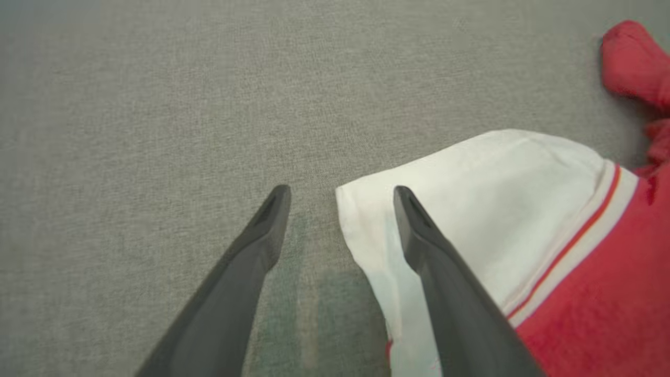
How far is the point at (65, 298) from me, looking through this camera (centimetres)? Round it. about 12 cm
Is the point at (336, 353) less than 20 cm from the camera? yes
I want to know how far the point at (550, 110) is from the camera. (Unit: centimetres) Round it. about 17 cm
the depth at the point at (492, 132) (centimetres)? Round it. about 16 cm
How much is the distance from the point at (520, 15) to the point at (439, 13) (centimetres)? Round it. about 7 cm
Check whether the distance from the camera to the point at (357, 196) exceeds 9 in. no
